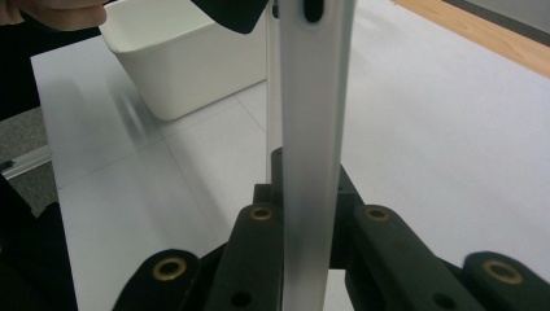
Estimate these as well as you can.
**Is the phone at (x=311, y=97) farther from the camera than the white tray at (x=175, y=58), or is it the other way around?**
white tray

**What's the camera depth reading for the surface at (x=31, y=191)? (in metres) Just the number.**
1.057

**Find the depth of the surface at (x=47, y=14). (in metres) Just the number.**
0.144

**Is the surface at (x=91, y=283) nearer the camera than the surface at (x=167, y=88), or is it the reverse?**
surface at (x=91, y=283)

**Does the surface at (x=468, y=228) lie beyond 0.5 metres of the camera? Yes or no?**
no

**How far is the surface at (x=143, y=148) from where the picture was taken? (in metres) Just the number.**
0.289

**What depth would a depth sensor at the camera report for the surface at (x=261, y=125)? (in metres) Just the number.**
0.299

